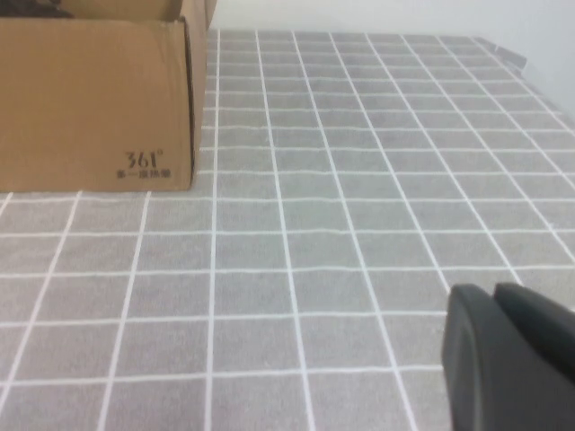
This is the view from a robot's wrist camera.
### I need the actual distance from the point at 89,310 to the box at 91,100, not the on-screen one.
About 137 mm.

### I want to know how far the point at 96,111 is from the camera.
About 355 mm.

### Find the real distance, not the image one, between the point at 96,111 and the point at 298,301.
About 181 mm.

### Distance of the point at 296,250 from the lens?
About 353 mm.

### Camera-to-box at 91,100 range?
About 349 mm.

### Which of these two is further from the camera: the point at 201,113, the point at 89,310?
The point at 201,113.

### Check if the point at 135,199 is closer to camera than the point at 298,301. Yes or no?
No.

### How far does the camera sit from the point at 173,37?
About 328 mm.

